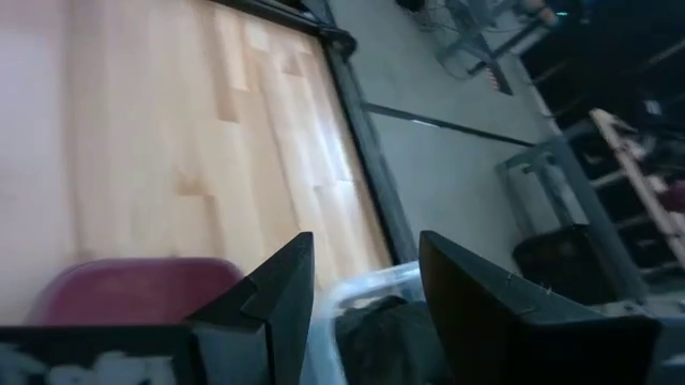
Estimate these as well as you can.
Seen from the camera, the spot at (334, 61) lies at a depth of 0.59 meters.
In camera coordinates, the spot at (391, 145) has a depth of 2.17 meters.
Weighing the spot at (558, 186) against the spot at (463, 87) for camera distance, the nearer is the spot at (558, 186).
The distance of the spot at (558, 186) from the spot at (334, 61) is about 2.92 meters.
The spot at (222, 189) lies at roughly 0.38 meters from the camera.
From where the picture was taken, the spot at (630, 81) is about 3.51 meters away.
